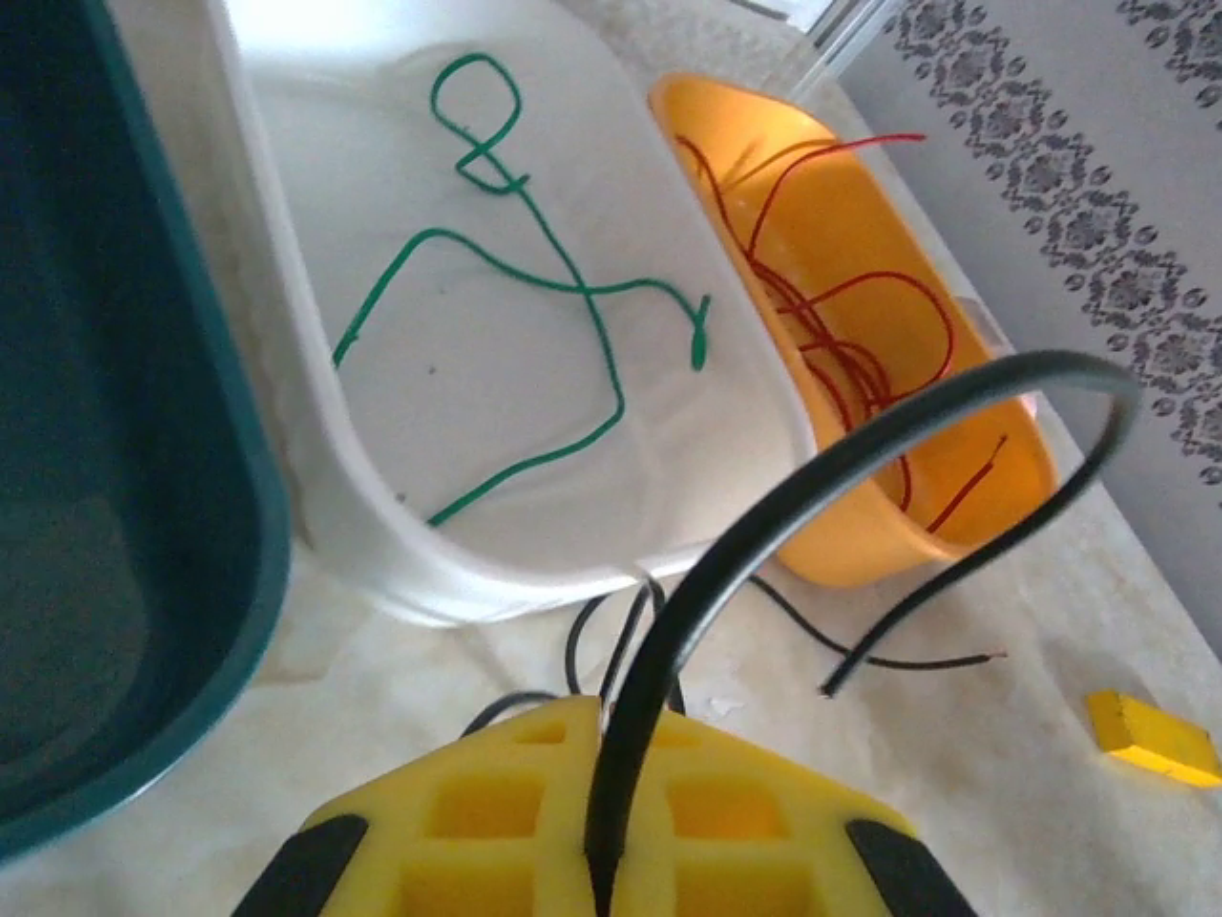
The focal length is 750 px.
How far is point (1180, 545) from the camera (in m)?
0.574
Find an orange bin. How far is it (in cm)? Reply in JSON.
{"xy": [833, 230], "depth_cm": 41.3}
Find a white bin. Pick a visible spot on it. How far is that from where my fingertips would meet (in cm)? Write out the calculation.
Where the fingertips would meet: pixel (604, 739), depth ≈ 9.4 cm
White bin: pixel (472, 373), depth ≈ 26.9 cm
Forward = object depth − fingertip depth = 26.9 − 9.4 = 17.5 cm
Right of the fingertips ≈ -4.6 cm
Down from the fingertips ≈ -6.7 cm
Total distance = √(forward² + right² + down²) = √(17.5² + (-4.6)² + (-6.7)²) = 19.3 cm
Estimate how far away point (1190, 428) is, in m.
0.560
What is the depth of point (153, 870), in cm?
15.8
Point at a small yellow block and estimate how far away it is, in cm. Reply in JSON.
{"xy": [1135, 730], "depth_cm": 37.2}
